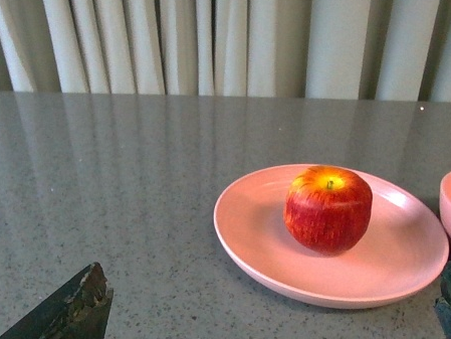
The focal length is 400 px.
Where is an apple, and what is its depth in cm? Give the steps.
Location: (328, 198)
Endpoints: (314, 250), (341, 168)
Apparent size = √((341 − 314)² + (250 − 168)²) = 86 px
Physical size ≈ 7.2 cm
Distance = focal length × physical size / apparent size = 400 × 7.2 / 86 = 33.5 cm
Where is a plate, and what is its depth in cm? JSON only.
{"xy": [401, 253], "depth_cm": 33.4}
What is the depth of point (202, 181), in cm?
45.3
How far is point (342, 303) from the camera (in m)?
0.266
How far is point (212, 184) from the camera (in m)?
0.446
